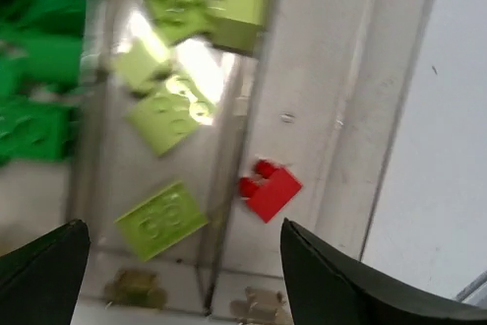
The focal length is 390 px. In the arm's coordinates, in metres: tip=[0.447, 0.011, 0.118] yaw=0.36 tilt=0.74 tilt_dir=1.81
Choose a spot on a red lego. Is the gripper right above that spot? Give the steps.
Red lego: at (269, 194)
Going straight down, the gripper lands at: (174, 192)
Error right in the image ≈ 0.054 m
Error up in the image ≈ 0.000 m
Image right, in the arm's axes = (cos(yaw), sin(yaw)) = (cos(0.36), sin(0.36)) = (0.936, 0.352)
Image up, in the arm's axes = (-sin(yaw), cos(yaw)) = (-0.352, 0.936)
Move = error right * image right + error up * image up = 0.054 * (0.936, 0.352) + 0.000 * (-0.352, 0.936) = (0.051, 0.019) m
New position = tip + move = (0.447, 0.011) + (0.051, 0.019) = (0.498, 0.030) m
Length of the move = sqrt(0.051^2 + 0.019^2) = 0.054 m
Lined up (within 0.02 m)? 0.054 >= 0.02, so no
